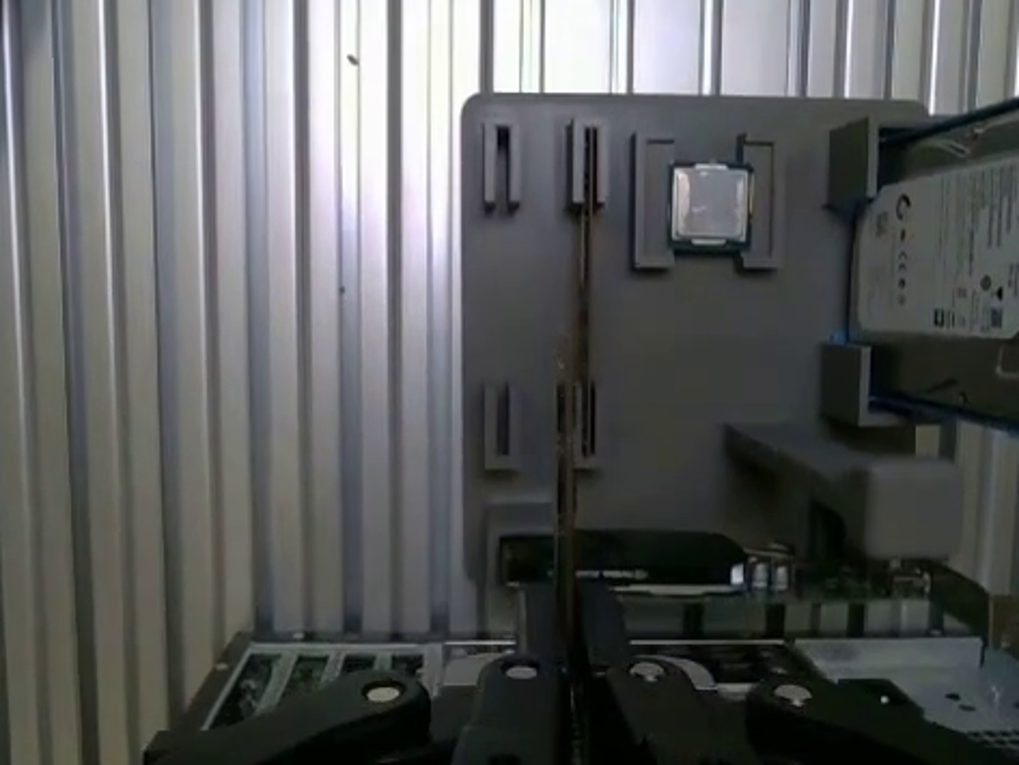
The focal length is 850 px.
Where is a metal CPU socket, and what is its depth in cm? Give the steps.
Position in the image: (709, 195)
Opposite edges: (710, 164), (710, 251)
Size in pixels = 251 − 164 = 87 px
Real size ≈ 3.6 cm
Depth = focal length × real size ÷ size in pixels = 850 × 3.6 ÷ 87 = 35.2 cm
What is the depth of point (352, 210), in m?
0.367
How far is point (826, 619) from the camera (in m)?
0.400
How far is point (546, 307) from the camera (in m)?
0.367
